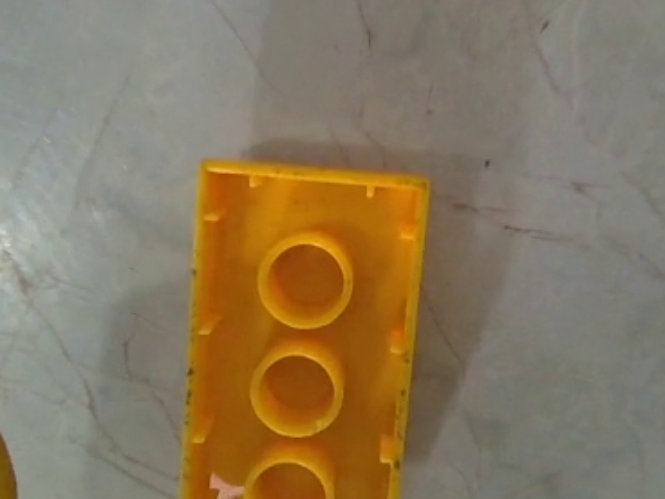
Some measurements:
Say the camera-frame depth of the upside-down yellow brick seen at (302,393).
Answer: 104 millimeters
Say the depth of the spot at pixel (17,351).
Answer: 117 millimeters
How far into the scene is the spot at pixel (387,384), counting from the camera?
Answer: 102 millimeters
